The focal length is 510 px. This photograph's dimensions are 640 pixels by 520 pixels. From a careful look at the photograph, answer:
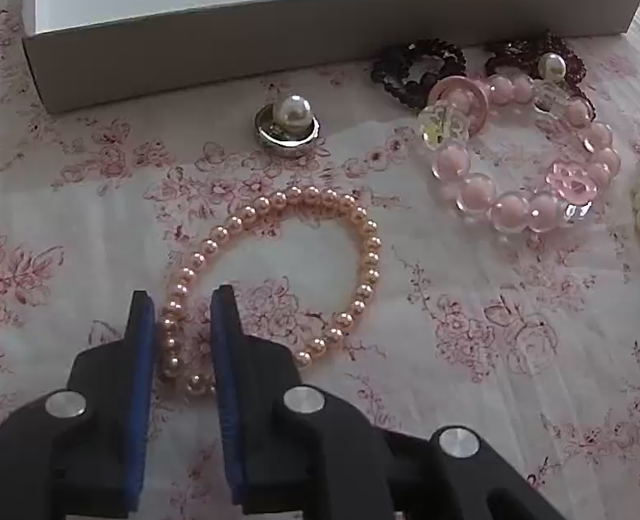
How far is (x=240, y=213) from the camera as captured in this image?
0.475 feet

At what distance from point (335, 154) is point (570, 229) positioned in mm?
89

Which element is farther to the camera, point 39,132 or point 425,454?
point 39,132

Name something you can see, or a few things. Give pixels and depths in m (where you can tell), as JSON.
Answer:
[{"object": "pearl ring", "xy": [287, 123]}, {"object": "grey tray", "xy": [334, 40], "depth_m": 0.174}, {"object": "chunky pink bead bracelet", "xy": [515, 211]}, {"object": "pink pearl bracelet", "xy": [365, 246]}]

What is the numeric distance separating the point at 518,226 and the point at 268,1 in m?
0.108

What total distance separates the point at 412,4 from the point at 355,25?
0.024 metres

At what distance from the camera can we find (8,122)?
14.9 centimetres

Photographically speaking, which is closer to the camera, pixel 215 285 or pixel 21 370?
pixel 21 370

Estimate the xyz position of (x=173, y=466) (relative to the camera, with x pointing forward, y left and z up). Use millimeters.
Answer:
(108, 31, -49)

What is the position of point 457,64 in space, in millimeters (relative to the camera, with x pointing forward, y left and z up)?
(187, -58, 74)

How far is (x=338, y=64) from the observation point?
7.37 inches

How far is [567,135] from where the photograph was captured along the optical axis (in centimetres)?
19.1

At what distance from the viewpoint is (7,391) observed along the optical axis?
0.350ft

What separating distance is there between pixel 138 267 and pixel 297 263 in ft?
0.143

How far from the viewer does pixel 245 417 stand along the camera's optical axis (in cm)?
8.0

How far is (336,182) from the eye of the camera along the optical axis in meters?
0.158

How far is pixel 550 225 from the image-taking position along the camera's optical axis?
0.519 feet

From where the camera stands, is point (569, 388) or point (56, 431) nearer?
point (56, 431)
